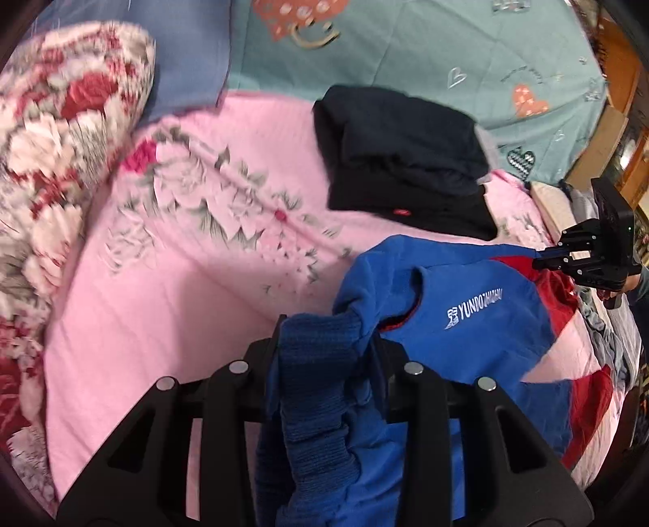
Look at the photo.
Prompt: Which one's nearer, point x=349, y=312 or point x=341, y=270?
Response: point x=349, y=312

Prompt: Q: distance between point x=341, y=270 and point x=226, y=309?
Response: 10.4 centimeters

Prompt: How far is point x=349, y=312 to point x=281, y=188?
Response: 18.8 centimeters

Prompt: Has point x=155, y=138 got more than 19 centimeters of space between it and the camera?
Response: yes

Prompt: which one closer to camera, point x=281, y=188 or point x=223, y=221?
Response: point x=223, y=221

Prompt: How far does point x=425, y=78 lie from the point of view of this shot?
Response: 35.7 centimeters

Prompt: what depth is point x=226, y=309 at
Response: 17.4 centimeters

